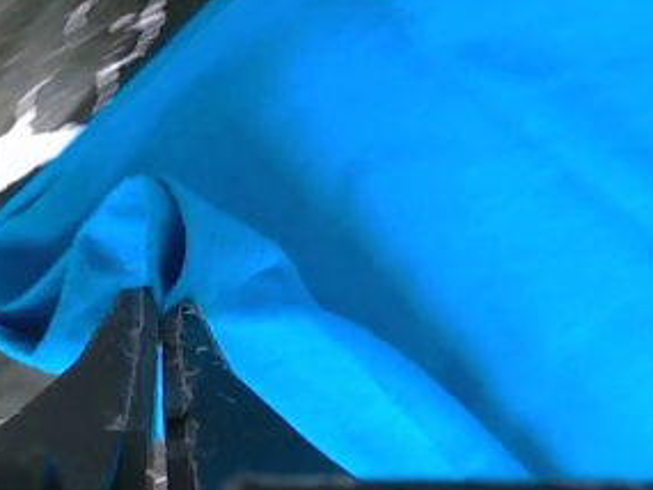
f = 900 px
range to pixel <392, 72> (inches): 7.6
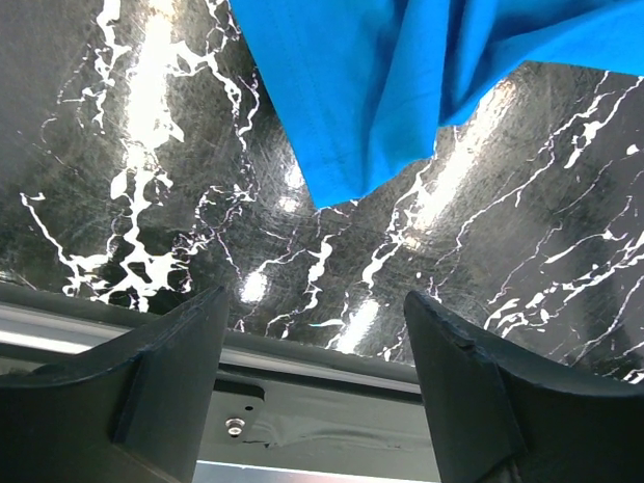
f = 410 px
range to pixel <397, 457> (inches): 15.1
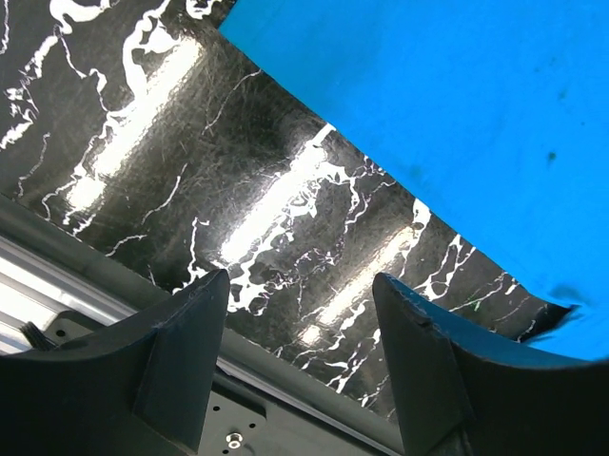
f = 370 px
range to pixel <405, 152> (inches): 10.6
